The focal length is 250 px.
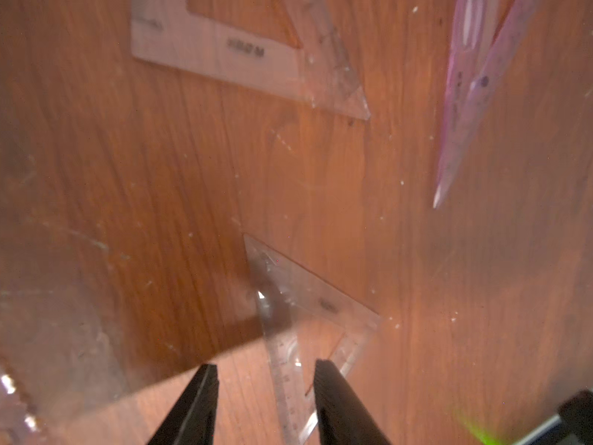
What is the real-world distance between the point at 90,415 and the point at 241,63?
136 mm

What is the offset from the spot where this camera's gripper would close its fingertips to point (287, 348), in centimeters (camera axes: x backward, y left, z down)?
(-2.5, -0.6, 0.5)

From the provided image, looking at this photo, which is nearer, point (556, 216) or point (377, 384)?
point (377, 384)

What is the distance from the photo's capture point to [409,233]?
0.441ft

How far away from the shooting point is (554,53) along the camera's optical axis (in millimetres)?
147

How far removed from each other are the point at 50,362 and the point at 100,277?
1.35 inches

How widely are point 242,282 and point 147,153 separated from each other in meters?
0.06

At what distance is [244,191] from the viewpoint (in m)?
0.09

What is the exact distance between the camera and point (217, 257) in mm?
95

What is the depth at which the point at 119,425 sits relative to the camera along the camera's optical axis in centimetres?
9.3

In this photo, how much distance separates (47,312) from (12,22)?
8.0 centimetres

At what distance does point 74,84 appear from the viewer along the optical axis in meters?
0.07

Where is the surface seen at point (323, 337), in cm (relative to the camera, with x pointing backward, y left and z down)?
(-12.7, -1.3, 5.4)

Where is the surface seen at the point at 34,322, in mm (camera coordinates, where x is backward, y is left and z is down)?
(-74, 88, 31)

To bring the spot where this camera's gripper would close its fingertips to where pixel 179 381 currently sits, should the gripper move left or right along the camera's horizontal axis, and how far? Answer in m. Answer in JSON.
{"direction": "left", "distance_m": 0.039}

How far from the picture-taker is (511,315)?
19.5 cm

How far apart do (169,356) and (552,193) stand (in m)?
0.24

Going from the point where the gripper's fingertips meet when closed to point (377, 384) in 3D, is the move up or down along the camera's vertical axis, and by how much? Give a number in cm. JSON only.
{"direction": "down", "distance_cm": 3.8}

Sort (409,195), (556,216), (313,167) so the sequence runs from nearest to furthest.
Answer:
(313,167) → (409,195) → (556,216)

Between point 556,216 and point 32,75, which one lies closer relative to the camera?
point 32,75

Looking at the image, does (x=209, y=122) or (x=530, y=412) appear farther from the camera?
(x=530, y=412)

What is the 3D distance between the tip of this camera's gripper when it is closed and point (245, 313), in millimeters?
22

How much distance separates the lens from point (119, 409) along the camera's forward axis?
9.2cm

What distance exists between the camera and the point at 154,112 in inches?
3.00

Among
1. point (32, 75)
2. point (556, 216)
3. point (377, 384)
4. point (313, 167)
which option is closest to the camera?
point (32, 75)

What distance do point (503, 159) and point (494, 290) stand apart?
81 millimetres

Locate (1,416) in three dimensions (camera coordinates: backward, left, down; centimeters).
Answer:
(-7.5, 10.3, 6.4)
